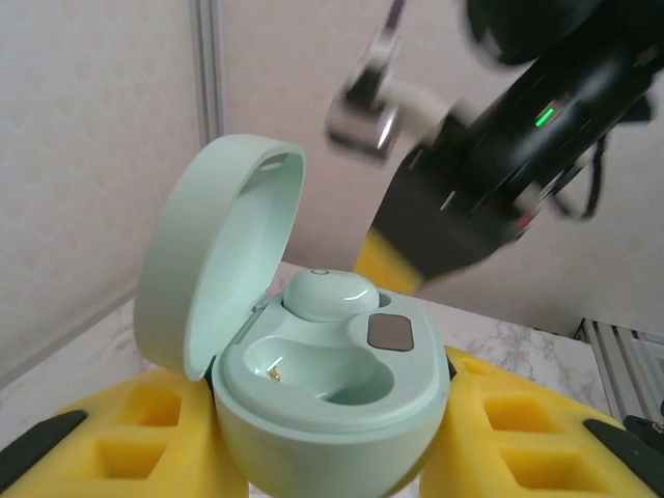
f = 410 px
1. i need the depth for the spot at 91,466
56 mm
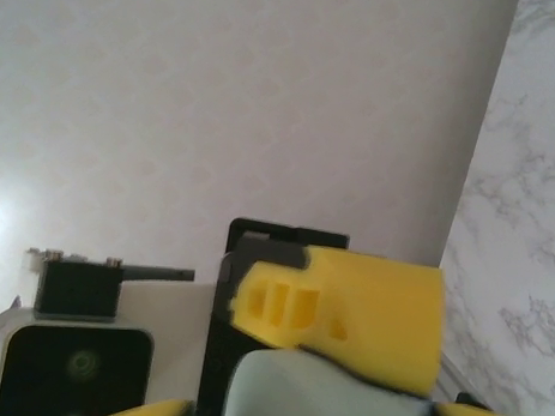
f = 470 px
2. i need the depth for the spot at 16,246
651 mm
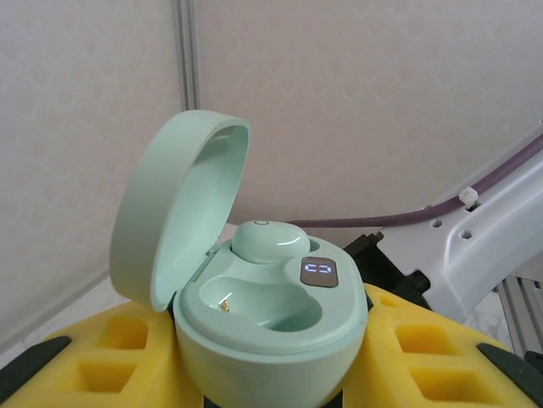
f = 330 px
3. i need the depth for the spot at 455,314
197 mm
